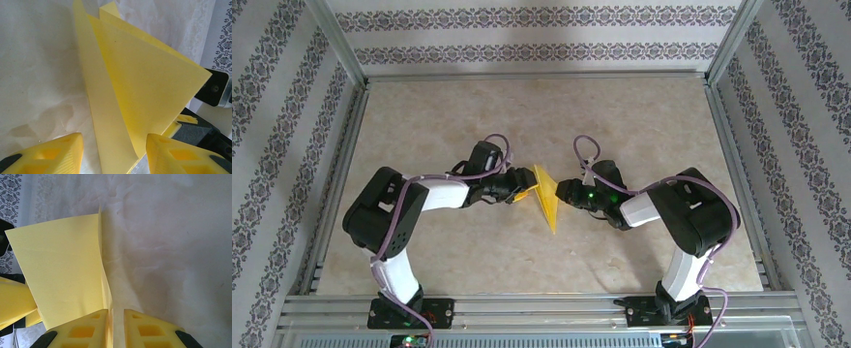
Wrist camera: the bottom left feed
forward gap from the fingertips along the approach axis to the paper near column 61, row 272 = 1.3 inches
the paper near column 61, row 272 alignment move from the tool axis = Left: 1.8 inches, up: 0.6 inches
